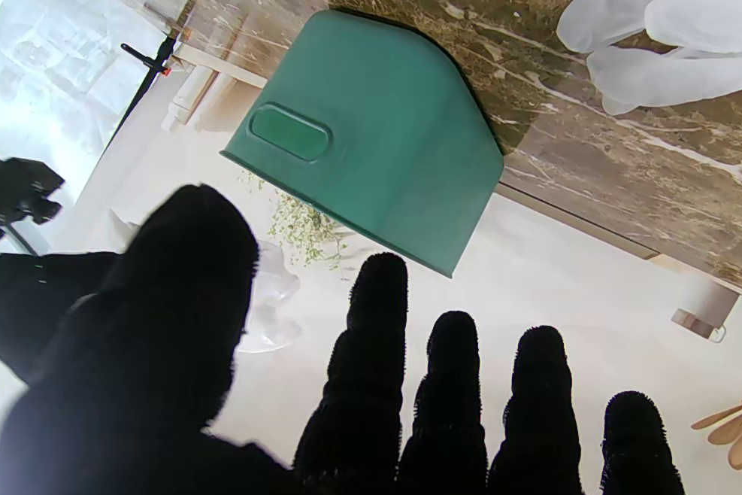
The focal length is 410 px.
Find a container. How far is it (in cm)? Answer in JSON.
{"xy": [376, 143], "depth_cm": 28.6}
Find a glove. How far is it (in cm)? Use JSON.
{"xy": [692, 47], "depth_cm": 16.4}
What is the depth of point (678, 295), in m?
0.539
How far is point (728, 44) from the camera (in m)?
0.154
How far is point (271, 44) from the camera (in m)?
0.495
